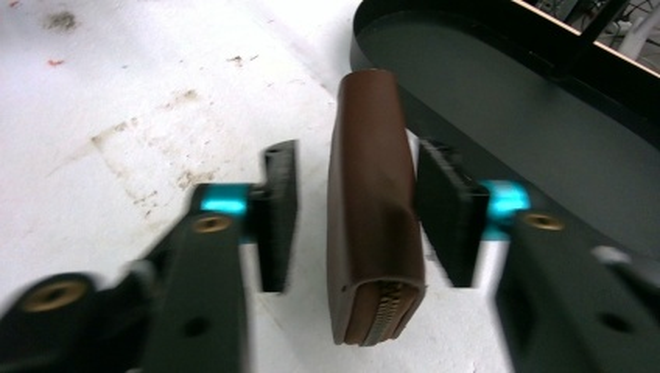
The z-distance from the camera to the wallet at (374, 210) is 112 mm.
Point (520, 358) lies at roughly 68 mm from the camera.
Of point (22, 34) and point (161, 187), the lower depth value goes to point (161, 187).
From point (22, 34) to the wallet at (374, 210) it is 334 mm.
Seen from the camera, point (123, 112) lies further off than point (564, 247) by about 169 mm.
